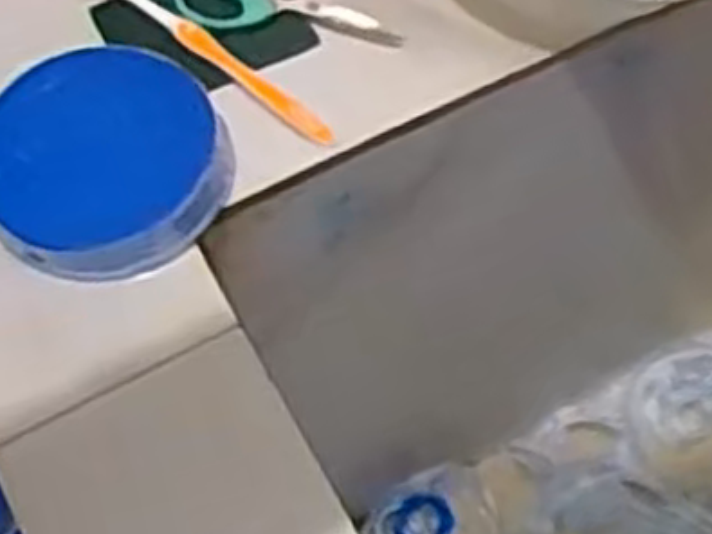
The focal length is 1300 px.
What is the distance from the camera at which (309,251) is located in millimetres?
729

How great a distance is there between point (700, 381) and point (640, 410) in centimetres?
5.6

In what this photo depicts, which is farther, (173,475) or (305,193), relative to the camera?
(305,193)

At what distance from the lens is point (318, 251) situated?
733 mm

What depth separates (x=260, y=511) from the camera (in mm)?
588

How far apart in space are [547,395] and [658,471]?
10.7 cm

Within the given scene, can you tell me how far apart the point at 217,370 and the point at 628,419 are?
49.5 centimetres

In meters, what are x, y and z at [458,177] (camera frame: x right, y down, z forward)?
(0.059, -0.051, 0.743)

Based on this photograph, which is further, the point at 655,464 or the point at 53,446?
the point at 655,464

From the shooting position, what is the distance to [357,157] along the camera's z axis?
0.687 metres

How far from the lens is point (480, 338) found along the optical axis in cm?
90.7

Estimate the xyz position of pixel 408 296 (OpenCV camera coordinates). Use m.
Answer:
(0.033, 0.019, 0.822)

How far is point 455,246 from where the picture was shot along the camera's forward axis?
2.623ft

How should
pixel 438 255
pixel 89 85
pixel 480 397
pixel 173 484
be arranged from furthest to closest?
pixel 480 397 → pixel 438 255 → pixel 89 85 → pixel 173 484

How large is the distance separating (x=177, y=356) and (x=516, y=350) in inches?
14.21

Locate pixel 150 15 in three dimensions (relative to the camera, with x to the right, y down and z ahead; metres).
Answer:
(-0.110, -0.136, 0.732)

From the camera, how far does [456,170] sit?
2.421 feet

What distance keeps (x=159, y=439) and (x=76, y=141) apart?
0.153 meters

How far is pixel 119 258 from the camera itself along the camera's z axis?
0.651 metres

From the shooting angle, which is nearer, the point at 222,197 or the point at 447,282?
the point at 222,197

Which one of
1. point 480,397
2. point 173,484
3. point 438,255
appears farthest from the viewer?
point 480,397

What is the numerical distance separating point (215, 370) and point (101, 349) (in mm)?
61

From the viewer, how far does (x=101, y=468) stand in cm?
61.1
